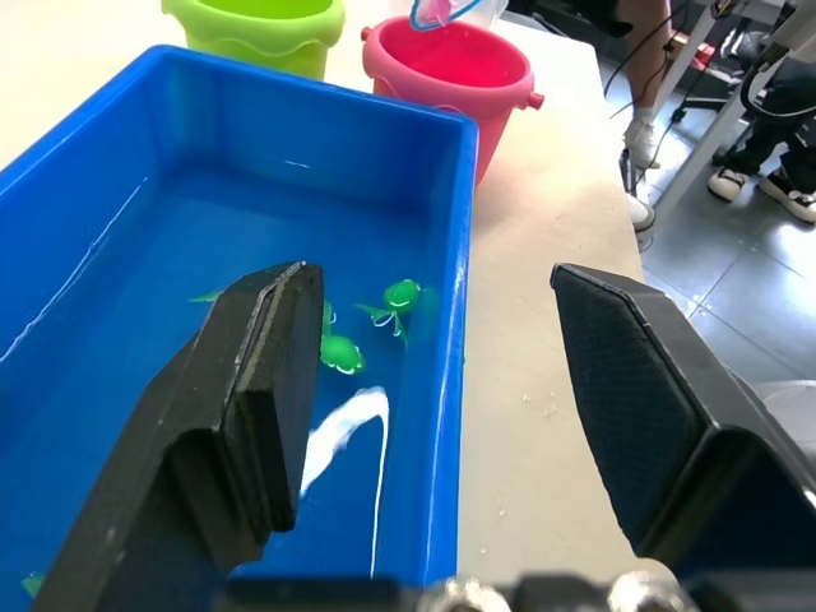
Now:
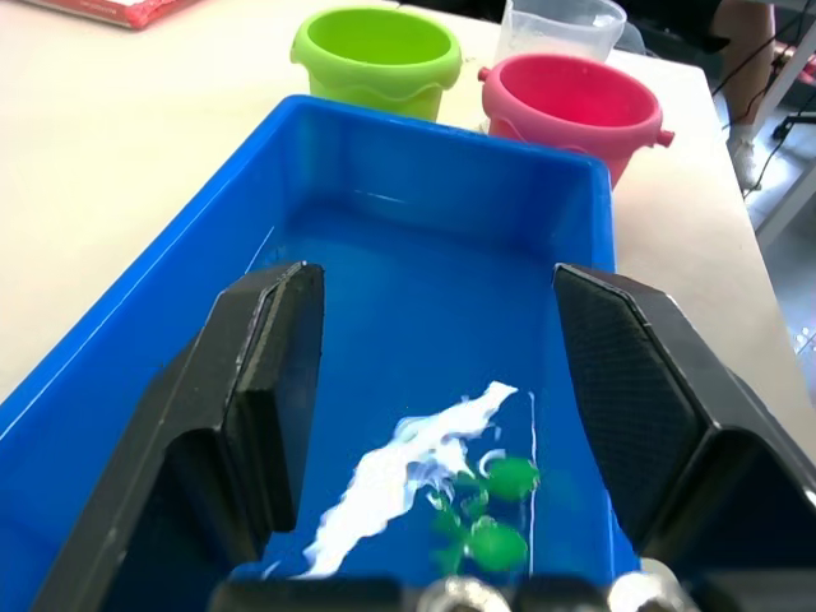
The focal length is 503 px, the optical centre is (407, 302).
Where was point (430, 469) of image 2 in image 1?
hidden
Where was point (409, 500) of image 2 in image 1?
hidden
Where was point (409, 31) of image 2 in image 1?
out of view
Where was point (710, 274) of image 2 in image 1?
[584, 234]
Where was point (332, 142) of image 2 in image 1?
[204, 96]
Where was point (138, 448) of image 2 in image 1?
on the gripper
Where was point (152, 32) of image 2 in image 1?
out of view
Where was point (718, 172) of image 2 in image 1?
[600, 142]
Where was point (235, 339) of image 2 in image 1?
on the gripper
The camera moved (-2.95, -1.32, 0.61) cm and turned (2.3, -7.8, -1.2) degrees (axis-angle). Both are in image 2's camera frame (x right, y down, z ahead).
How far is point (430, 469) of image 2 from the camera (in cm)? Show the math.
Match in image 1: hidden, so can't triangulate
Depth by eye ~ 19.7 cm
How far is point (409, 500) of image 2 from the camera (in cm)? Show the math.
Match in image 1: hidden, so can't triangulate
Depth by eye ~ 18.8 cm
